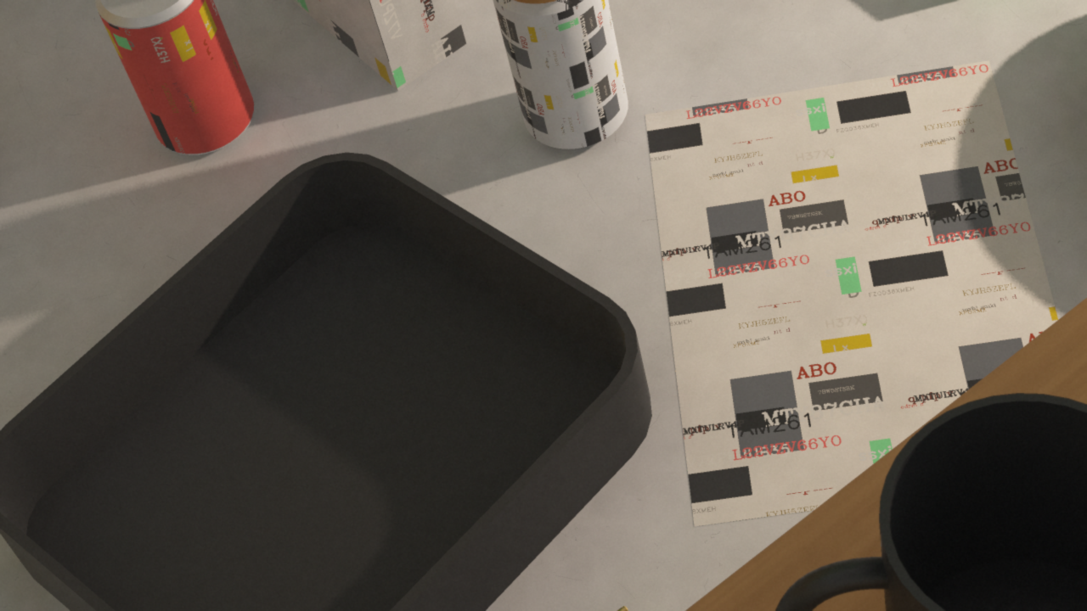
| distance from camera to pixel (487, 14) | 52.8 inches |
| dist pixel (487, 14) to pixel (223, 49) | 7.1 inches |
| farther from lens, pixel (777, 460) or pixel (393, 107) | pixel (393, 107) |
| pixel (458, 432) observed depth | 44.8 inches |
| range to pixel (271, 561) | 43.6 inches |
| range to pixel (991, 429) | 25.7 inches |
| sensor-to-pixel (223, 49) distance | 49.7 inches |
